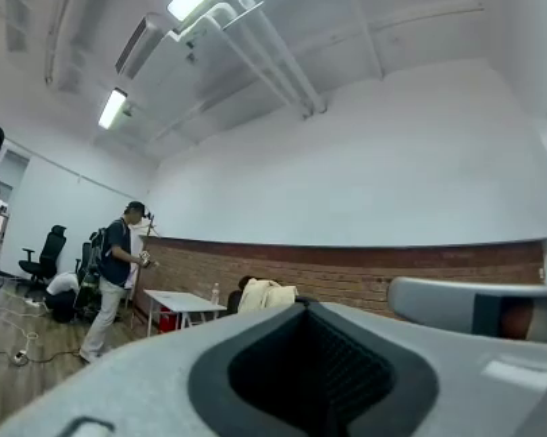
<question>Which is closer to where the photo was taken from, the garment near (269, 297) or point (481, 154)?</question>
<answer>the garment near (269, 297)</answer>
<question>Which is closer to where the photo was taken from, point (376, 293) or point (180, 113)?</question>
<answer>point (376, 293)</answer>
<question>Which is closer to where the photo was taken from, point (165, 126) or point (339, 157)?</question>
<answer>point (339, 157)</answer>
<question>Is distance camera to point (359, 286) smaller than 0.7 m?</question>
<answer>nope</answer>
<question>Estimate the distance between the camera and point (384, 266).</question>
<answer>1.31 m</answer>
